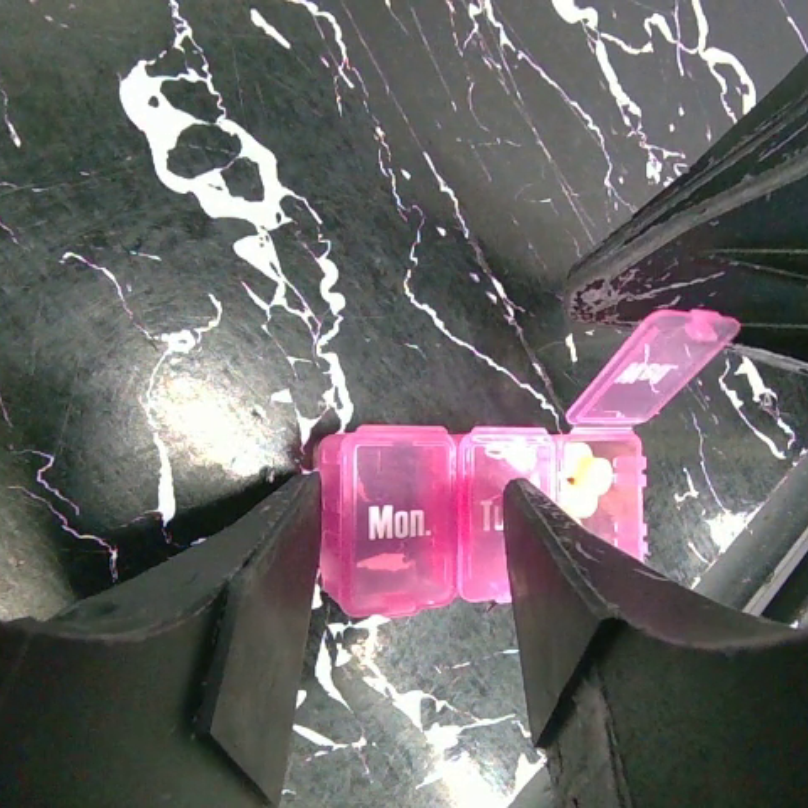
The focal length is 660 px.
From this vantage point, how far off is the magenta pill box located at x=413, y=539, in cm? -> 14.0 centimetres
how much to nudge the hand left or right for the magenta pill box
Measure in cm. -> 0.1 centimetres to the right
